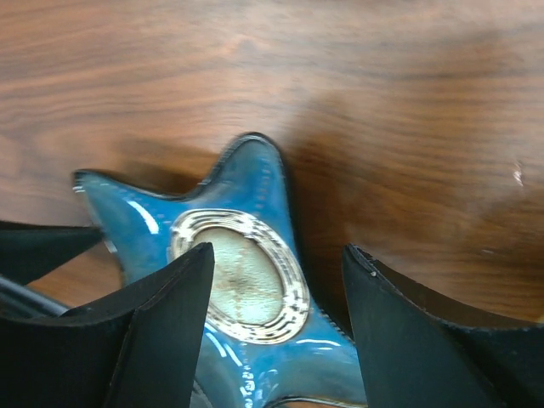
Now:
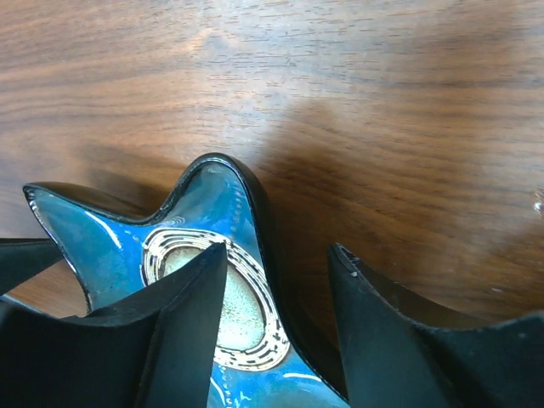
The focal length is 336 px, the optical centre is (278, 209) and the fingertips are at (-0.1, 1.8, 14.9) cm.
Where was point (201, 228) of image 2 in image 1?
[230, 207]
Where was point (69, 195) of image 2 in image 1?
[115, 178]
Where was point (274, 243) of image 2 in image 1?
[298, 218]
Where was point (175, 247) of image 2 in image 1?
[203, 228]
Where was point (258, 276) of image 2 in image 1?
[280, 250]
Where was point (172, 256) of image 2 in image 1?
[201, 236]
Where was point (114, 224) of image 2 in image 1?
[150, 207]
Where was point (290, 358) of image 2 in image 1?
[307, 327]
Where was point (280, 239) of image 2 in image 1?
[300, 216]
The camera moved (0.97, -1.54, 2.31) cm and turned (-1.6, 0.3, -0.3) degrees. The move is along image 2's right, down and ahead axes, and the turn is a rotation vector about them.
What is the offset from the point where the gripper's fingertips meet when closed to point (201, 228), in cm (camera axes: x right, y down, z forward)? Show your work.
Same point in image 1: (230, 207)
Lens distortion: small
Without the rotation = (230, 207) rotated by (1.6, -0.3, 0.3) degrees = (228, 197)
Disparity in y = 197 − 228 = -31 px
Pixels from centre = 197 − 209 = -12 px
Depth = (focal length × move down − pixels from centre × move ahead) / disparity = (336 × (-1.54) − (-12) × 2.31) / (-31) = (-517.44 − (-27.72)) / (-31) = -489.72 / (-31) = 15.8 cm
Right of the camera = (x − centre x) × depth / focal length = (201 − 278) × 15.8 / 336 = -3.6 cm
Down from the camera = (y − centre y) × depth / focal length = (228 − 209) × 15.8 / 336 = 0.9 cm
Offset = (right, down, depth) − fingertips = (-3.6, 0.9, 15.8) − (-0.1, 1.8, 14.9) = (-3.5, -0.9, 0.9) cm
Would closing now pinch that exact spot? maybe
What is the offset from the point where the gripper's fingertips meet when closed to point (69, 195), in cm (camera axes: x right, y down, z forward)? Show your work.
Same point in image 1: (115, 178)
Lens distortion: small
Without the rotation = (115, 178) rotated by (1.6, -0.3, 0.3) degrees = (113, 168)
Disparity in x = 113 − 69 = 44 px
Pixels from centre = 113 − 278 = -165 px
Depth = (focal length × move right − pixels from centre × move ahead) / disparity = (336 × 0.97 − (-165) × 2.31) / 44 = (325.92 − (-381.15)) / 44 = 707.07 / 44 = 16.1 cm
Right of the camera ≈ -10.2 cm
Down from the camera ≈ -0.7 cm
Offset = (right, down, depth) − fingertips = (-10.2, -0.7, 16.1) − (-0.1, 1.8, 14.9) = (-10.1, -2.5, 1.2) cm
Would closing now pinch that exact spot? no
